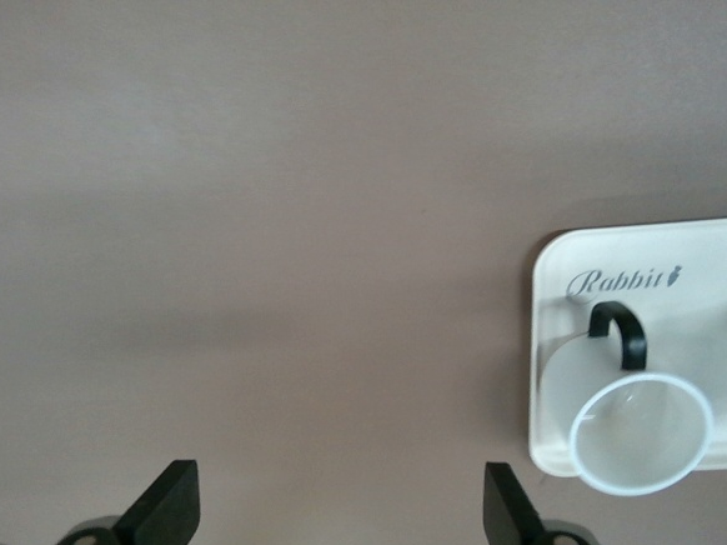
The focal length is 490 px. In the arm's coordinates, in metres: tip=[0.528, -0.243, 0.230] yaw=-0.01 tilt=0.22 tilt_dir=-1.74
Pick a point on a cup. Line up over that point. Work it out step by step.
Cup: at (636, 431)
Going straight down, the gripper lands at: (368, 293)
Error right in the picture ≈ 0.213 m
Error up in the picture ≈ -0.107 m
Picture right, in the arm's axes = (cos(yaw), sin(yaw)) = (cos(-0.01), sin(-0.01)) = (1.000, -0.010)
Picture up, in the arm's axes = (-sin(yaw), cos(yaw)) = (0.010, 1.000)
Move = error right * picture right + error up * picture up = 0.213 * (1.000, -0.010) + (-0.107) * (0.010, 1.000) = (0.212, -0.109) m
Goal = tip + move = (0.528, -0.243) + (0.212, -0.109) = (0.740, -0.352) m
Distance to move = sqrt(0.212^2 + (-0.109)^2) = 0.238 m
Lined up already (within 0.02 m)? 0.238 >= 0.02, so no
